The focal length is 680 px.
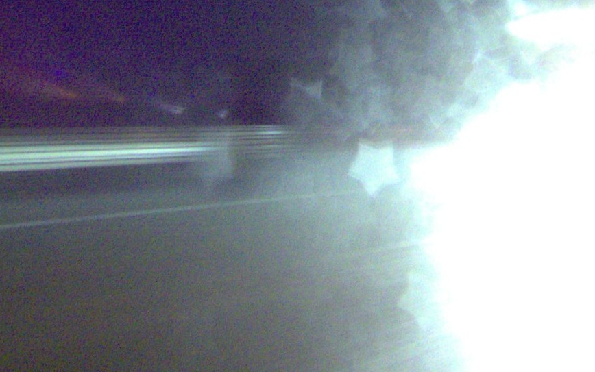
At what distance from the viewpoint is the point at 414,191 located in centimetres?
1254

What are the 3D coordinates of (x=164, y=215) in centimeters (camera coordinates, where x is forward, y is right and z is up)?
(941, -182, -38)

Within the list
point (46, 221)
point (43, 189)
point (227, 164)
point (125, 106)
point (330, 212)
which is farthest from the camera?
point (125, 106)

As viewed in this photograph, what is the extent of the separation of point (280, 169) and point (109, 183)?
445 centimetres

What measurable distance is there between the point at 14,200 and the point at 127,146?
2855 mm

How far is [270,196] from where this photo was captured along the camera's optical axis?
11682 millimetres

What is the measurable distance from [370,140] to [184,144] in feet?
18.3

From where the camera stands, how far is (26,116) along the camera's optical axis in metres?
12.1

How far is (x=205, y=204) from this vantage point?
10479mm

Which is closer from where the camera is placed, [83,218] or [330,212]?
[83,218]

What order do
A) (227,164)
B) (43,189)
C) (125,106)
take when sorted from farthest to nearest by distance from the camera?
1. (125,106)
2. (227,164)
3. (43,189)

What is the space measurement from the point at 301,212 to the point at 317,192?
2557 millimetres

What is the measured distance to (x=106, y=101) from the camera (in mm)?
39955

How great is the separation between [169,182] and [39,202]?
140 inches

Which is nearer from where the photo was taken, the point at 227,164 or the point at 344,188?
the point at 344,188

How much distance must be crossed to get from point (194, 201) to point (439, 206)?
12.5 feet

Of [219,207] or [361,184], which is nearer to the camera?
[219,207]

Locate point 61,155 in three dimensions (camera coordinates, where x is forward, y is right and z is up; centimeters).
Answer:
(1251, -433, 55)

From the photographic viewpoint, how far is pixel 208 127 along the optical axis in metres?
14.5

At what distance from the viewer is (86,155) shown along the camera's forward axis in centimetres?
1289

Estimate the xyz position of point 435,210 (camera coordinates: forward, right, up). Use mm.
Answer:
(10106, 2027, -342)

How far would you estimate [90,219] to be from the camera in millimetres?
9247

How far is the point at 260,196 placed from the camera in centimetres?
1141
